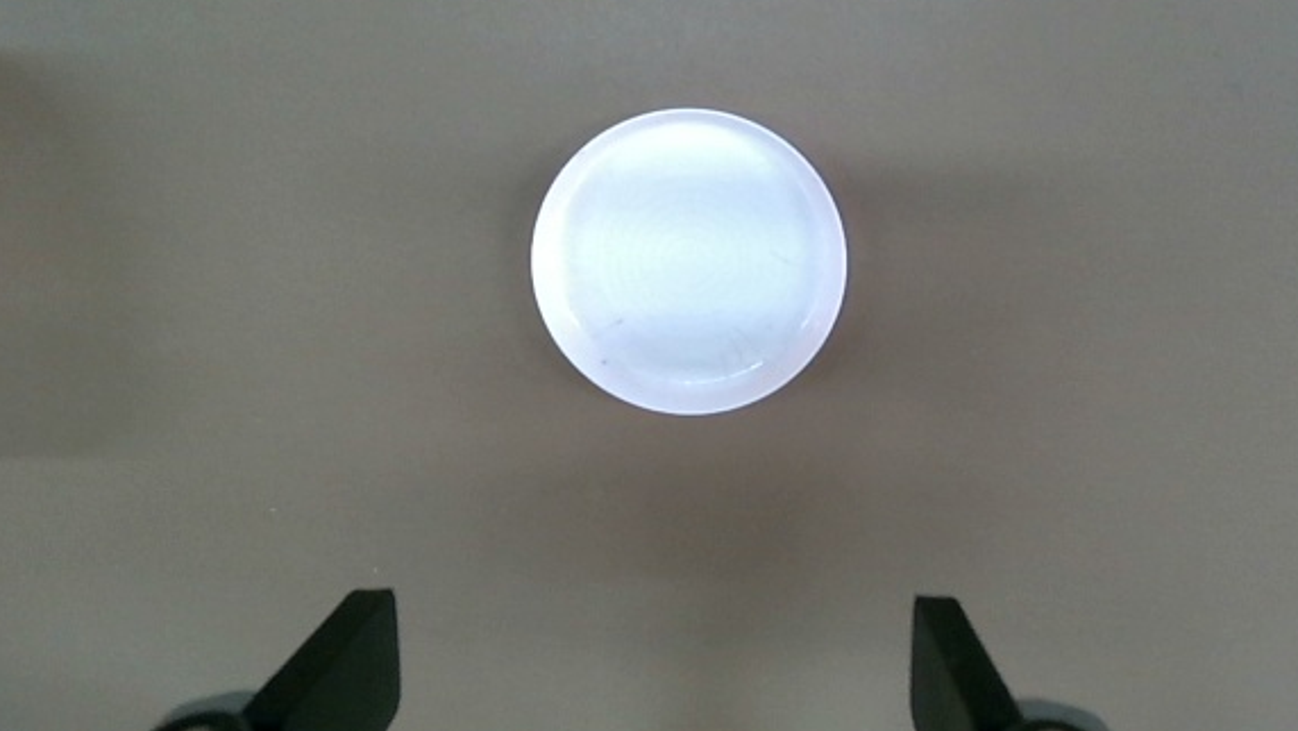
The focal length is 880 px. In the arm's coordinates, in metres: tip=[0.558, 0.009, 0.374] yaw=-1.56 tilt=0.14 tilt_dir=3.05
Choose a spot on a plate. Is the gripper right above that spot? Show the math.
Plate: at (688, 259)
Where the gripper would land: (704, 237)
Gap right in the image ~ -0.010 m
Gap up in the image ~ -0.014 m
Image right, in the arm's axes = (cos(yaw), sin(yaw)) = (cos(-1.56), sin(-1.56)) = (0.011, -1.000)
Image up, in the arm's axes = (-sin(yaw), cos(yaw)) = (1.000, 0.011)
Move = gap right * image right + gap up * image up = -0.010 * (0.011, -1.000) + (-0.014) * (1.000, 0.011) = (-0.014, 0.010) m
Target = tip + move = (0.558, 0.009) + (-0.014, 0.010) = (0.544, 0.019) m
Distance to move = sqrt((-0.014)**2 + 0.010**2) = 0.017 m
Lined up (within 0.02 m)? 0.017 < 0.02, so yes
